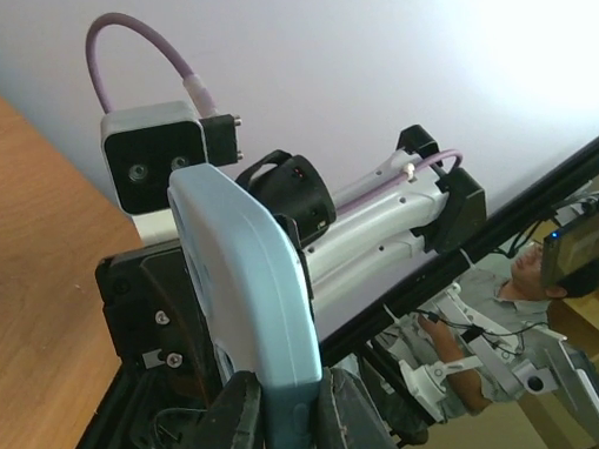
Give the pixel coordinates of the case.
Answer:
(250, 297)

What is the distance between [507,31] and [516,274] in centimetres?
116.8

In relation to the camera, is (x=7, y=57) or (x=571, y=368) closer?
(x=571, y=368)

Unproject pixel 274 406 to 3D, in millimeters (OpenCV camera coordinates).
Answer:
(-5, 33, 83)

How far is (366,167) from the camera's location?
0.765 meters

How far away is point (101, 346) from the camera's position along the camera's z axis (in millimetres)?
497

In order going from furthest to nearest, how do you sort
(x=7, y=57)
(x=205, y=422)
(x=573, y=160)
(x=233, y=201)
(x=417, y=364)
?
(x=417, y=364)
(x=573, y=160)
(x=7, y=57)
(x=233, y=201)
(x=205, y=422)

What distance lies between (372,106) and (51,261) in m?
0.510

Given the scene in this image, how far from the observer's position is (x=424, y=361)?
1.590 metres

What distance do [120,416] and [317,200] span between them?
1.044ft

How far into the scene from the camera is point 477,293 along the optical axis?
5.783ft

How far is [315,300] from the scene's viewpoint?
46.1 centimetres

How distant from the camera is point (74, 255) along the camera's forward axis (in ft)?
1.845

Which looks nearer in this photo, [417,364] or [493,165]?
[493,165]

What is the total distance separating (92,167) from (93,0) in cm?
25.3

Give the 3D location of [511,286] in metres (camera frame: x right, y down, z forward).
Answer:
(0.771, 0.225, 1.697)

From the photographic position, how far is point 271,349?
0.081 metres

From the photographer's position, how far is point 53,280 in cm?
50.2
